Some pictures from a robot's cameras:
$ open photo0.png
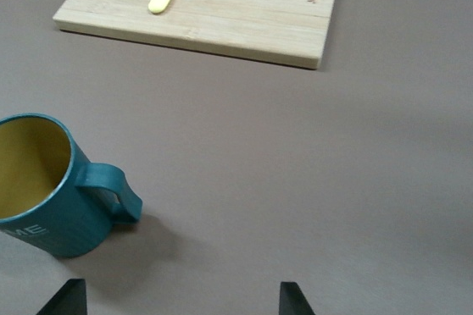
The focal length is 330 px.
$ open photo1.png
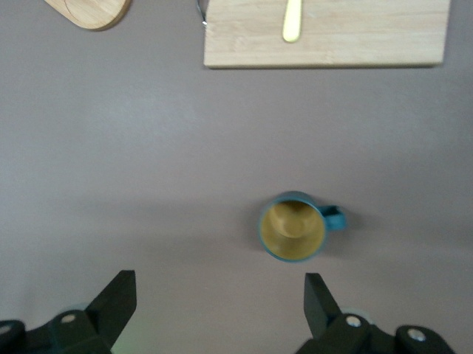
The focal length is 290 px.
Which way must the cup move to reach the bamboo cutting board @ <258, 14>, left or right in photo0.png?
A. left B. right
B
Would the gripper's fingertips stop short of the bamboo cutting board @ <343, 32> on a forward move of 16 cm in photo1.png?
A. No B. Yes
B
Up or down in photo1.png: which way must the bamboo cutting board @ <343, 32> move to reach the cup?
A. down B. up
A
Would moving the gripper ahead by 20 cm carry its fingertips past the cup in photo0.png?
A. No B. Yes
B
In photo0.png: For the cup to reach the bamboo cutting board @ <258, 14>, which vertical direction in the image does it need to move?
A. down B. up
B
